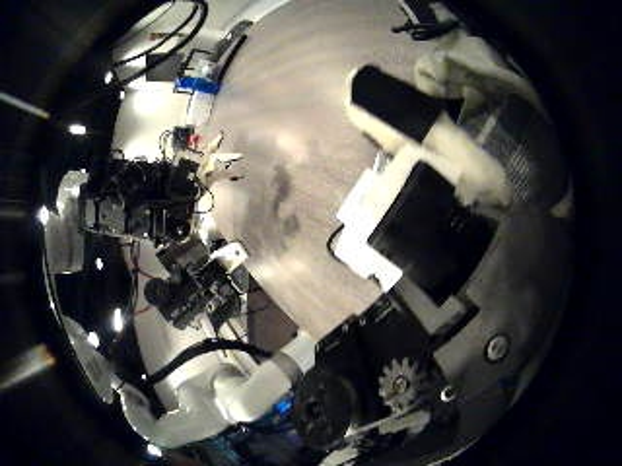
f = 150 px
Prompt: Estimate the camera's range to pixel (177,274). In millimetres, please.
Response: 126

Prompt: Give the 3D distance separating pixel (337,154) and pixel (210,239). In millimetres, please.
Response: 1566

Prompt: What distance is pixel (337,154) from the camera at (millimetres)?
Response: 183

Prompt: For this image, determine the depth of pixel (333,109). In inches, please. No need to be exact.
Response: 7

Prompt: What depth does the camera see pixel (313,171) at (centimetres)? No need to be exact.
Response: 21

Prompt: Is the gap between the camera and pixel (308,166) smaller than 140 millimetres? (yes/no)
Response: no

